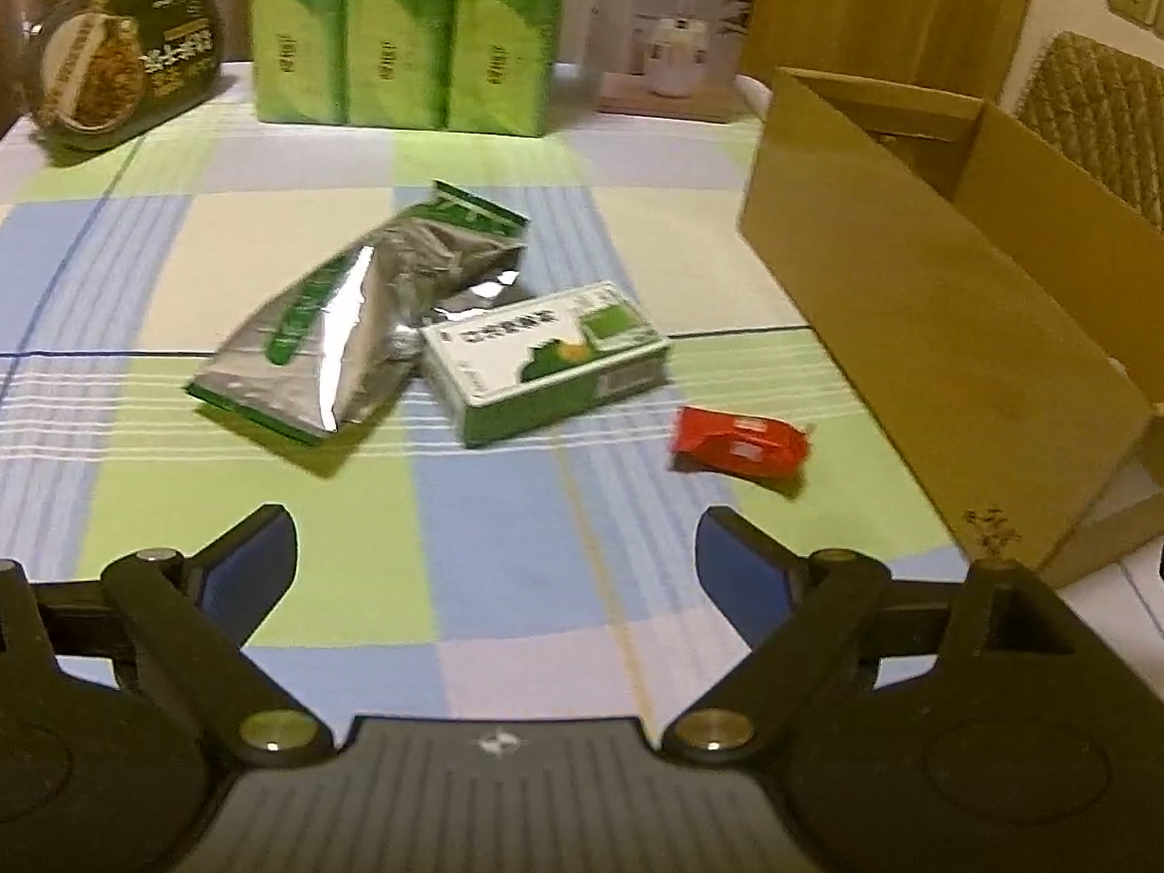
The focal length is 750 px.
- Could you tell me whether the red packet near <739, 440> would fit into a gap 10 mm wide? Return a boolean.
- false
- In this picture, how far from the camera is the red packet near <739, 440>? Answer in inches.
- I'd estimate 12.7 in.
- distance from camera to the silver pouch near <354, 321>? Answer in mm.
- The depth is 338 mm.
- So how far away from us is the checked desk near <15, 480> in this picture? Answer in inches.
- Around 11.2 in.
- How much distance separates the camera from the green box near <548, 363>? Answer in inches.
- Close to 13.6 in.
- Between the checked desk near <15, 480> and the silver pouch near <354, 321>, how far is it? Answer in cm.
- Around 18.0 cm, point to point.
